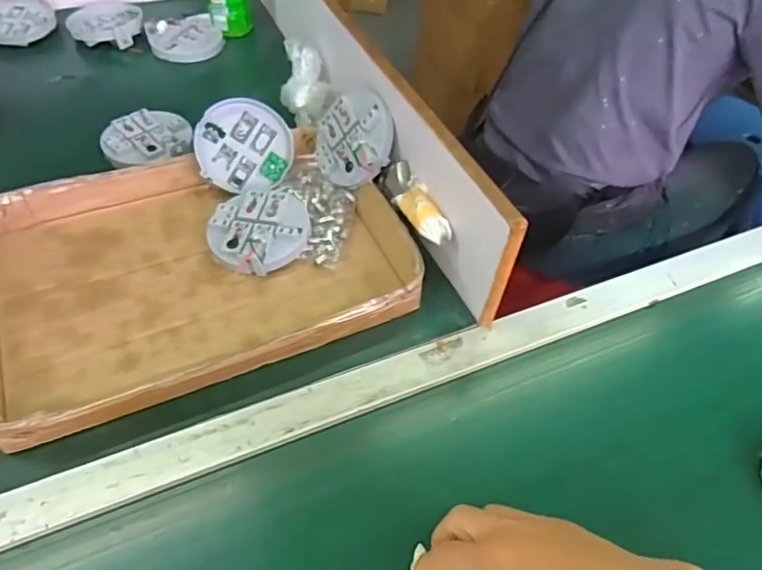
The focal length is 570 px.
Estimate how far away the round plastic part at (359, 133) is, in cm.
61.6
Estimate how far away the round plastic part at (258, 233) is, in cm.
58.2
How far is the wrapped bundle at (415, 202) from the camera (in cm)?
57.0
